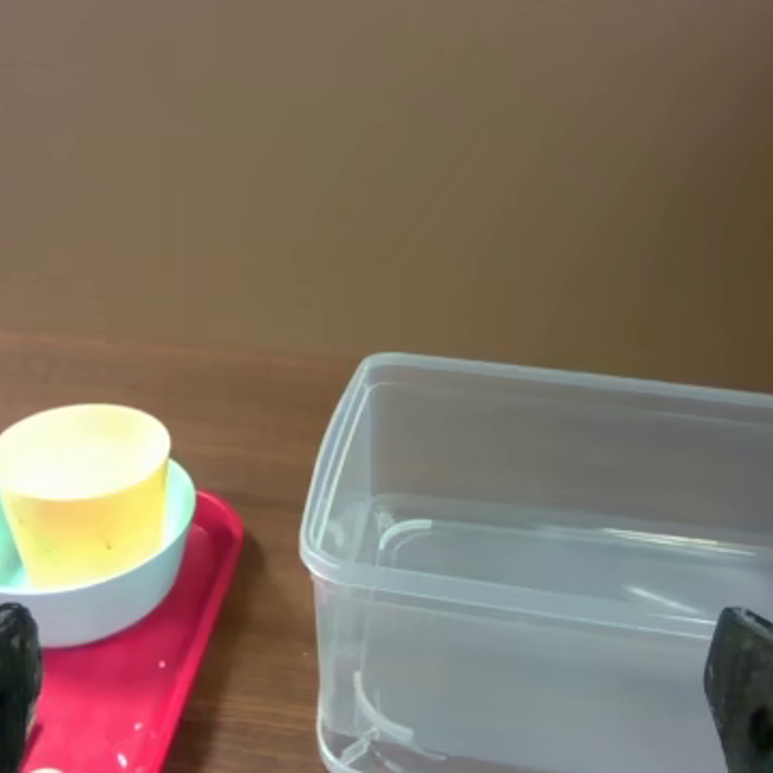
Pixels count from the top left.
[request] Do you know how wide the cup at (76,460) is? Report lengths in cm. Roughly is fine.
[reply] ~7 cm.
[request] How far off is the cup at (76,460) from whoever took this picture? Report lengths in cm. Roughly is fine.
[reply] ~31 cm.
